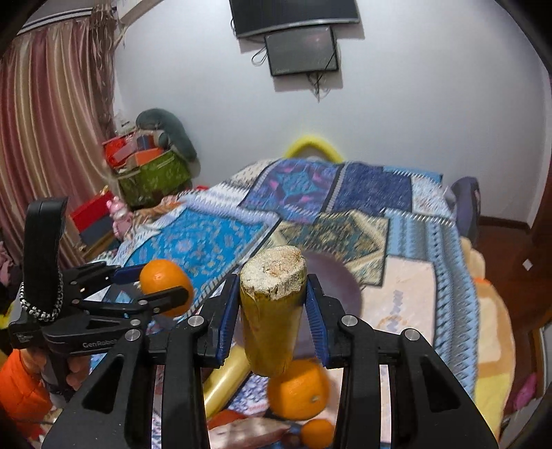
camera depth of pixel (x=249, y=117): 127.6 centimetres
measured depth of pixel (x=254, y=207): 51.6 centimetres
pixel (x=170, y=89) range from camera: 126.8 centimetres
